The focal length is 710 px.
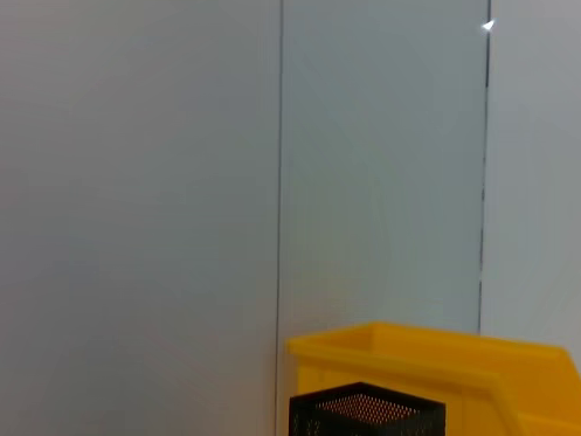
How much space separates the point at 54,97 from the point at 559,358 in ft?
1.41

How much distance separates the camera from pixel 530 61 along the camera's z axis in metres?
0.88

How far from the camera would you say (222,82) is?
0.56 metres

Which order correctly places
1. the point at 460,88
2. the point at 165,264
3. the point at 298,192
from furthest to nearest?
the point at 460,88 → the point at 298,192 → the point at 165,264

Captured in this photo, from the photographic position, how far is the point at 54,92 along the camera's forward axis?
44.9 centimetres

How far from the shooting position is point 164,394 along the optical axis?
0.52 meters

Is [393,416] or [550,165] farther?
[550,165]

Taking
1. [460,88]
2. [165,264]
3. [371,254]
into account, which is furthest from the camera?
[460,88]

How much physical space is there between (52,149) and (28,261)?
0.234ft

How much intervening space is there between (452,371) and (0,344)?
11.65 inches

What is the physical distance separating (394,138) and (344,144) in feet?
0.29

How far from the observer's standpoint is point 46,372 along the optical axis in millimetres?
446

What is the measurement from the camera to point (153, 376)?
51.1 cm

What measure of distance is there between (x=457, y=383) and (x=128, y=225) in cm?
25.4

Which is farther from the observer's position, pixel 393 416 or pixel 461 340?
pixel 461 340

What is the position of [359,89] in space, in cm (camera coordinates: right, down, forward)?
(6.7, -12.5, 70.2)

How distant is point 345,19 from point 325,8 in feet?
0.10

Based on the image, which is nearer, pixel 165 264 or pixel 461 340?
pixel 165 264

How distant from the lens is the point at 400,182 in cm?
76.4

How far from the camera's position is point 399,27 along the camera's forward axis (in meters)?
0.75

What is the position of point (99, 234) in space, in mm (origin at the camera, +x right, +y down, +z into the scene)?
(-127, 11, 475)

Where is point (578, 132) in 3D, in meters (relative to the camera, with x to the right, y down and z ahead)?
(0.338, -0.100, 0.851)

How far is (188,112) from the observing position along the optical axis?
0.53 meters
